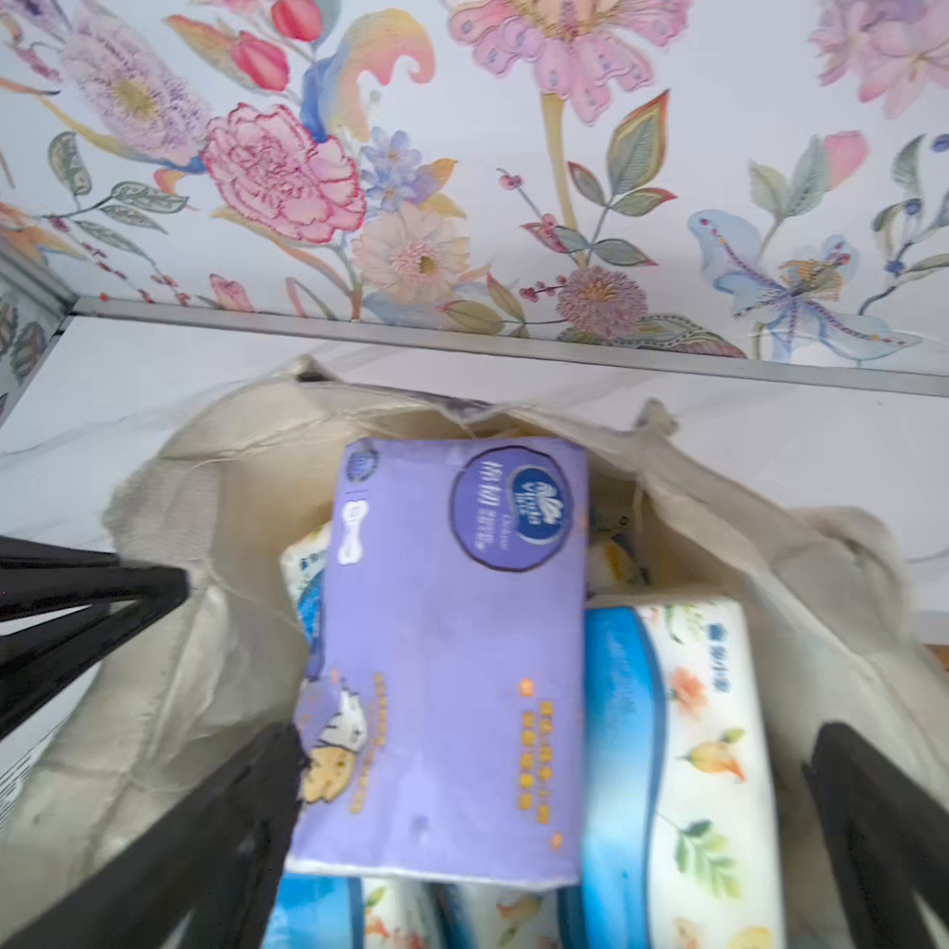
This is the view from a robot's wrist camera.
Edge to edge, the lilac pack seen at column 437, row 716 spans 0.09 metres.
